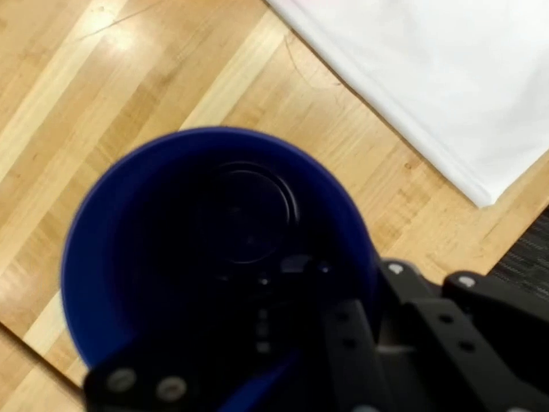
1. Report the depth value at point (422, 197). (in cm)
36.1
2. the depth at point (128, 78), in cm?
37.5
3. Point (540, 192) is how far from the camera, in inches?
13.9
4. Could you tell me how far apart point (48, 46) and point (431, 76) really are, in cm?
34.0
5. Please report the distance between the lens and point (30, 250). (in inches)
15.4
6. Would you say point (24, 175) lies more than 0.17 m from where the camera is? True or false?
True.
